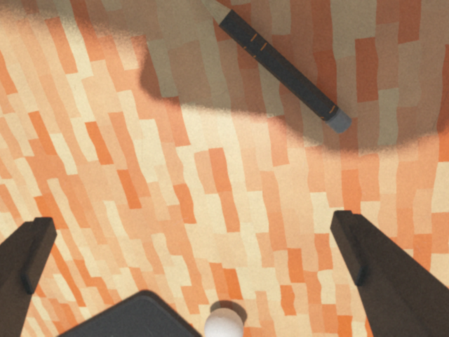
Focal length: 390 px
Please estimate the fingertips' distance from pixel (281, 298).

approximately 16.7 centimetres

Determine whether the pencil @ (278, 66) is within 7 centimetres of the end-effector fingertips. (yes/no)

no

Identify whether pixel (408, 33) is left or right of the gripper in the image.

right

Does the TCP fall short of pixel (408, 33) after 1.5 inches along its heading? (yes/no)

yes

